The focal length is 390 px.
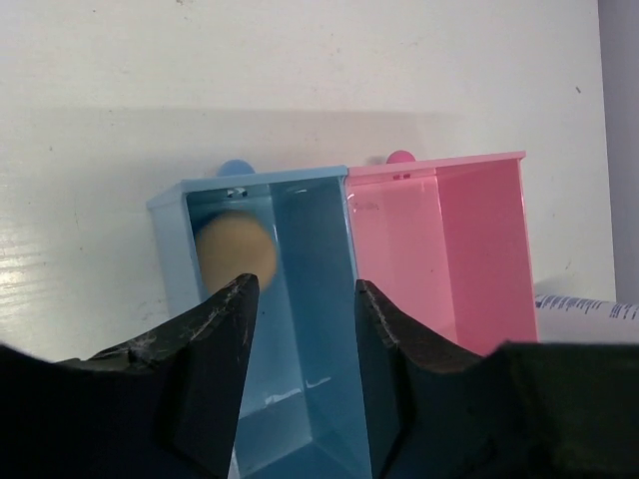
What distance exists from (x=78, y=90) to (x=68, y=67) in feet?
0.035

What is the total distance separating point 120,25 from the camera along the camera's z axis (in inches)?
7.63

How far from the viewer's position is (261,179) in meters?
0.153

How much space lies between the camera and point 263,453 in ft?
0.754

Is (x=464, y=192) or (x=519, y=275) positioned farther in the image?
(x=464, y=192)

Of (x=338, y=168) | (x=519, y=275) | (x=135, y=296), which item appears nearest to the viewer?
(x=338, y=168)

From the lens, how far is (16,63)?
0.562 feet

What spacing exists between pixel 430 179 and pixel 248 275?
21.0 cm

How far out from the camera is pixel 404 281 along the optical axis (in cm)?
29.5

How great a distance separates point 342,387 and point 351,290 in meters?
0.057

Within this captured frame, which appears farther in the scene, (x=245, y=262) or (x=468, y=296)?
(x=468, y=296)

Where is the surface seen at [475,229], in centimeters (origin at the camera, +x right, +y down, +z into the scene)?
(11.8, -1.1, 29.5)

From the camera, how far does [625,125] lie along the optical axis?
0.511 m

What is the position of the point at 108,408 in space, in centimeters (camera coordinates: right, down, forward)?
(-2.8, 2.2, 5.1)

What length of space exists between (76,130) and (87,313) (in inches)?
3.44

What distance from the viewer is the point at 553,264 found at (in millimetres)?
424

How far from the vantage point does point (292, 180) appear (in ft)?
0.525

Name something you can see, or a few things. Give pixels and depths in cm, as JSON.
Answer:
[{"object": "tray", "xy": [439, 164], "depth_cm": 20.9}]
